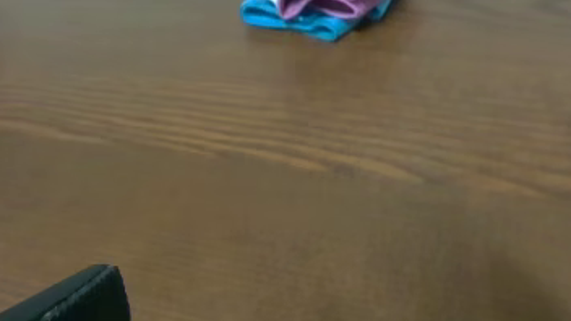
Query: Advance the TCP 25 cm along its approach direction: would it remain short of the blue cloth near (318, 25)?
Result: yep
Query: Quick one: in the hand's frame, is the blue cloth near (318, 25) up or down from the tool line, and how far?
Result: It's 6.6 cm down.
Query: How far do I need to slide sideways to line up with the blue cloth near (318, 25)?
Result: 4.0 cm left, roughly.
